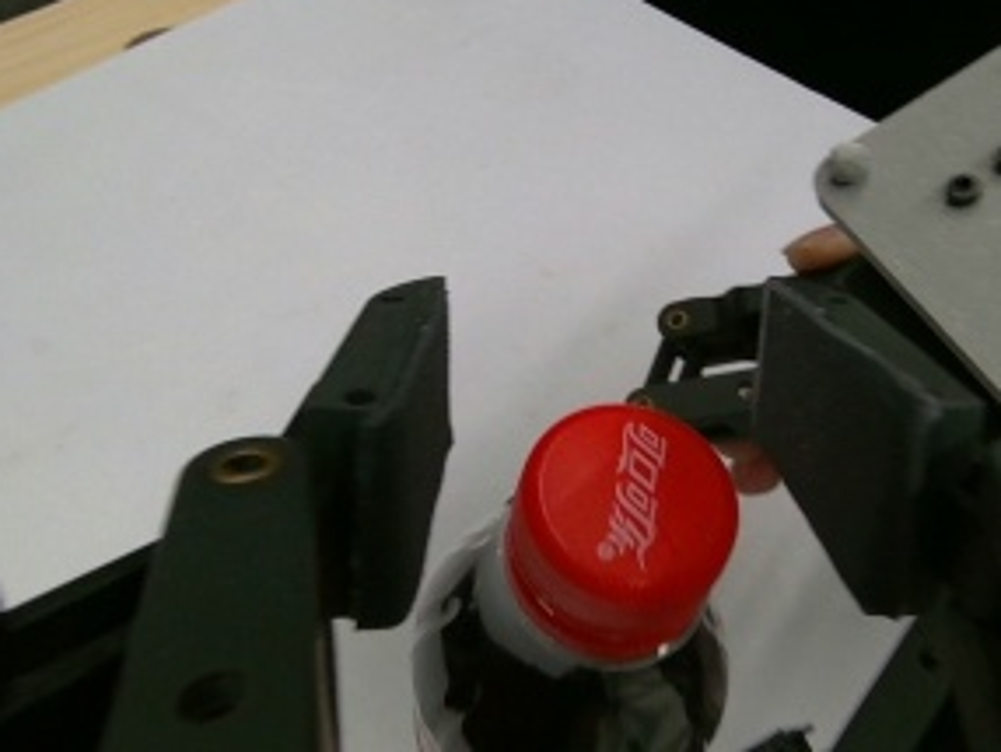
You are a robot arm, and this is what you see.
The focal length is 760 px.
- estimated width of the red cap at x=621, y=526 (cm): 3
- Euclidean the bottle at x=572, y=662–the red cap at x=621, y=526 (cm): 3
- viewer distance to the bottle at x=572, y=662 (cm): 11
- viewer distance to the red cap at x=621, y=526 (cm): 10
